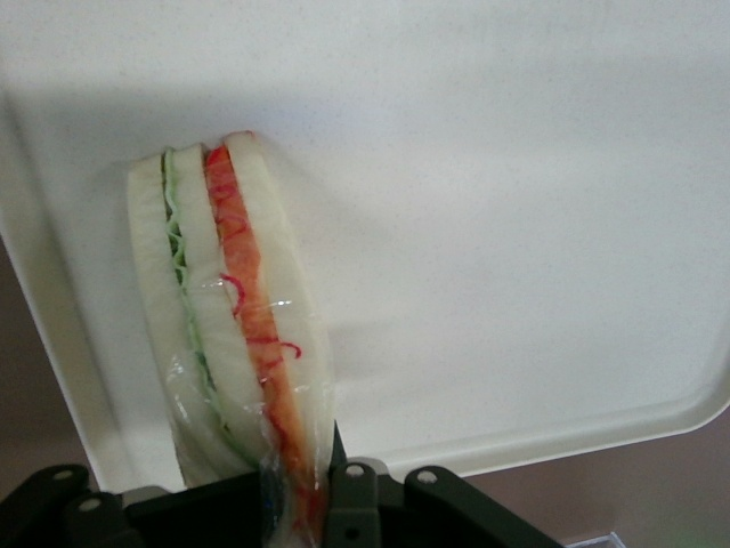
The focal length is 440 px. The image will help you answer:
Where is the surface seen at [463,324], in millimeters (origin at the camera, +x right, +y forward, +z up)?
(49, 229, -23)

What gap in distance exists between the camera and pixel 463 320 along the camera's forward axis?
0.23 m

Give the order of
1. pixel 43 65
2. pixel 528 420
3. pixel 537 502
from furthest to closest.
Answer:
pixel 537 502, pixel 528 420, pixel 43 65

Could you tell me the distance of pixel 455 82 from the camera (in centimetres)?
17.8

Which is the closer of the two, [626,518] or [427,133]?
[427,133]

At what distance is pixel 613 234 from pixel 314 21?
17.5 centimetres

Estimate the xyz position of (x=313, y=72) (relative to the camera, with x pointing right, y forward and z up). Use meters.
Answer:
(-0.021, 0.166, 0.078)

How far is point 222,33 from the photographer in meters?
0.15

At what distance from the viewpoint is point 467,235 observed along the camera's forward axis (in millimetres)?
208

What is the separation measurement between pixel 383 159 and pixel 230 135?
61mm

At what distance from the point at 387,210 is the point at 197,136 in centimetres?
8.1

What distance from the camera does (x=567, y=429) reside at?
0.925 ft

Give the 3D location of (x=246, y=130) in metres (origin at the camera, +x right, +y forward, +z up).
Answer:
(-0.046, 0.169, 0.057)

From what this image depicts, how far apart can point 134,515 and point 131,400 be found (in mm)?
119

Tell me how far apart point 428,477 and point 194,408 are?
66 mm

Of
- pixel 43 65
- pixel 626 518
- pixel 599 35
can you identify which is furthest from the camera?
pixel 626 518

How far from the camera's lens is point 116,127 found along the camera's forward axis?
15.9 centimetres

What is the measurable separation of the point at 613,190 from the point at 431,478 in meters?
0.18

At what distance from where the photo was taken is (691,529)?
368 millimetres

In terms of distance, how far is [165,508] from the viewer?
104 millimetres

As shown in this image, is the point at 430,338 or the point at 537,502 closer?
the point at 430,338

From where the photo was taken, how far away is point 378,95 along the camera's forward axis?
17.4 cm

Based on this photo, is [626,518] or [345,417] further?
[626,518]
